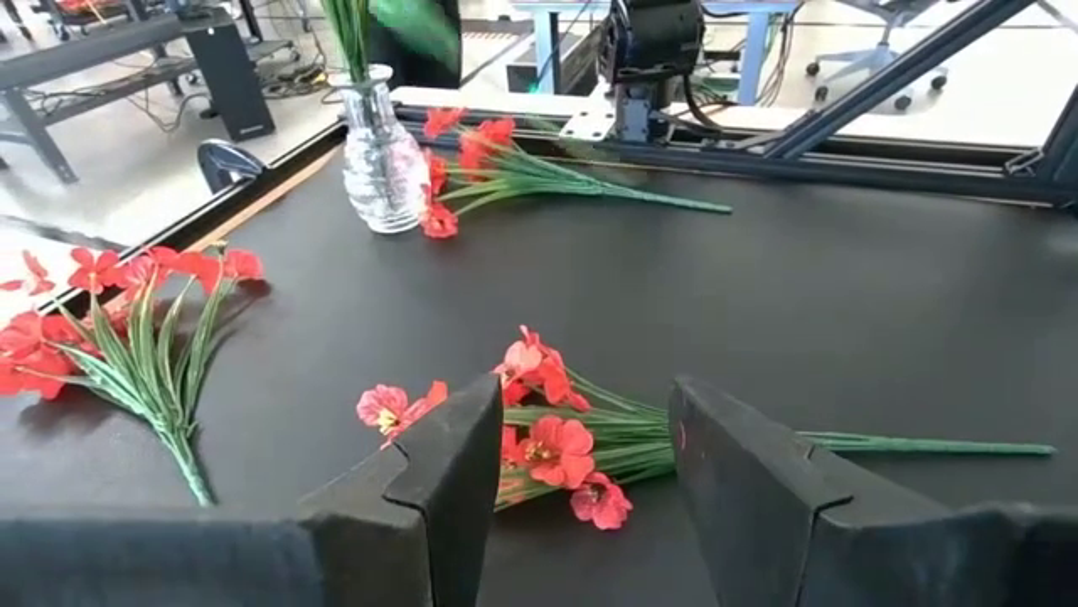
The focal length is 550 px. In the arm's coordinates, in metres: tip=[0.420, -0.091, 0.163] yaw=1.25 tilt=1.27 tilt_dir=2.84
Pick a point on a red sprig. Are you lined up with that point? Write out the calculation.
Red sprig: pixel (539, 454)
Where the gripper would land if lowered straight down: below the image
Gap right in the image ~ -0.021 m
Gap up in the image ~ 0.088 m
Image right, in the arm's axes = (cos(yaw), sin(yaw)) = (cos(1.25), sin(1.25)) = (0.315, 0.949)
Image up, in the arm's axes = (-sin(yaw), cos(yaw)) = (-0.949, 0.315)
Move = gap right * image right + gap up * image up = -0.021 * (0.315, 0.949) + 0.088 * (-0.949, 0.315) = (-0.090, 0.008) m
New position = tip + move = (0.420, -0.091) + (-0.090, 0.008) = (0.330, -0.083) m
Length of the move = sqrt((-0.090)**2 + 0.008**2) = 0.090 m
Lined up (within 0.02 m)? 0.090 >= 0.02, so no
